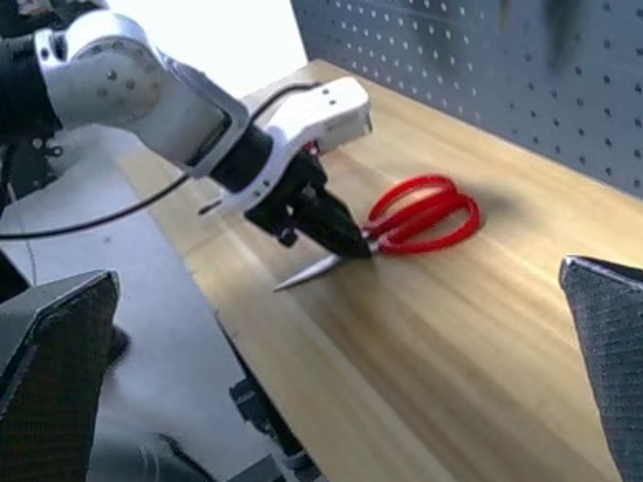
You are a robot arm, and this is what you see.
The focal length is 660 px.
### How much farther into the scene does pixel (436, 15) lie than pixel (279, 169)? Roughly is fine.
12 cm.

### How much farther into the scene does pixel (328, 78) lie than pixel (25, 120)? Roughly is fine.
40 cm.

### Give the depth of pixel (378, 262) relative to the camera. Roughly is fine.
49 cm.

